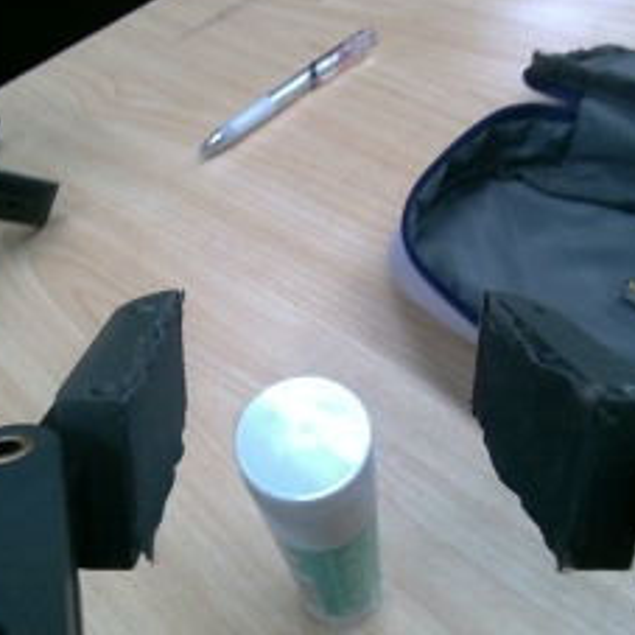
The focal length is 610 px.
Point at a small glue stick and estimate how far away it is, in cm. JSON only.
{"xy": [306, 434], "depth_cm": 12.7}
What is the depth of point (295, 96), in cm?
35.0
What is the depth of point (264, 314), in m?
0.255
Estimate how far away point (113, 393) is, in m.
0.071
